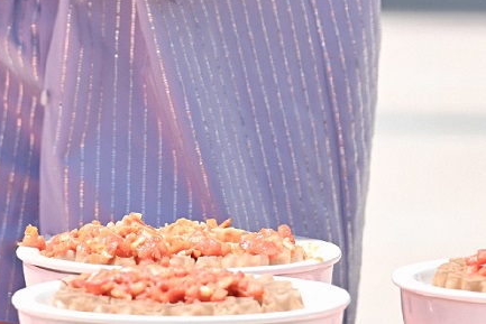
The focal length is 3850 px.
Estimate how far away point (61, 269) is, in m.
2.807
